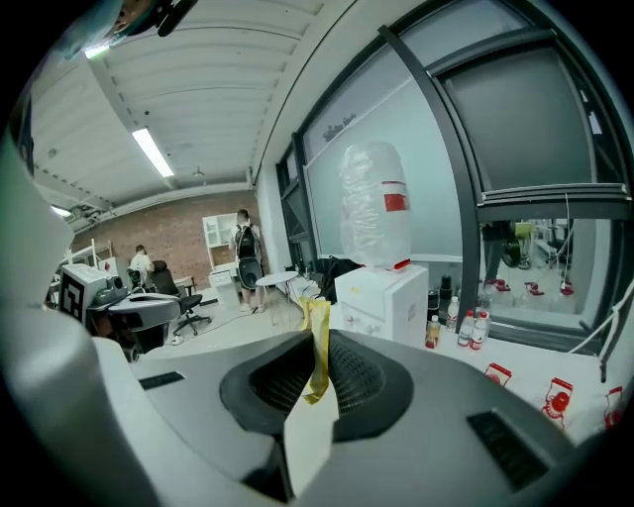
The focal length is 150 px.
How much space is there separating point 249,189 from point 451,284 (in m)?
4.270

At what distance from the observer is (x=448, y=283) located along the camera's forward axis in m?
0.915

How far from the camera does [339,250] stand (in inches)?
69.71

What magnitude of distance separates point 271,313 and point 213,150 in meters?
3.161

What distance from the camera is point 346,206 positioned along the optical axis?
0.565m

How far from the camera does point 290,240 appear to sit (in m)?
2.923

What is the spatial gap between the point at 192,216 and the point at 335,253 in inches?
139.96

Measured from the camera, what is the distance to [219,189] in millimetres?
3048

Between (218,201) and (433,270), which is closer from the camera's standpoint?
(433,270)

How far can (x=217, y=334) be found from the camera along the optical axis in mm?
1843

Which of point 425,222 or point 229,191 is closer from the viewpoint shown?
point 425,222

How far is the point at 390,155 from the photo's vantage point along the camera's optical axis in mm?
452

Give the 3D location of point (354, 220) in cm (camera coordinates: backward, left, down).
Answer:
(-53.3, -13.1, -12.9)

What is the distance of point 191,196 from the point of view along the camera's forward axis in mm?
2893

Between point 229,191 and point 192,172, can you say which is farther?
point 229,191

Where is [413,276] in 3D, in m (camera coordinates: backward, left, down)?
(-0.505, -0.357, 0.080)

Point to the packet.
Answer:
(318,347)

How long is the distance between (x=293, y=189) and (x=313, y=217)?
68.4 cm
